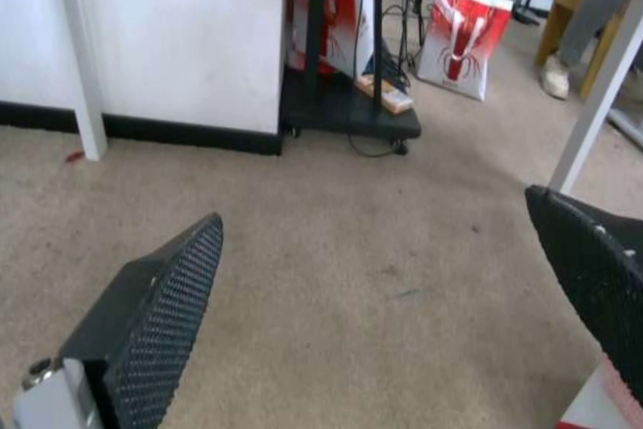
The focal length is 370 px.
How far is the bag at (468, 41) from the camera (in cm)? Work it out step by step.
Physical span ≈ 26.0 cm
Opposite edges: (428, 28), (493, 49)
Span in pixels = sqrt((493 - 428)^2 + (49 - 28)^2) = 68 px
Depth = focal length * physical span / span in pixels = 370 * 26.0 / 68 = 141.5 cm
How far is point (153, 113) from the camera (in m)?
0.913
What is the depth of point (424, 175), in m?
1.049
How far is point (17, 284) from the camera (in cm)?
61.0
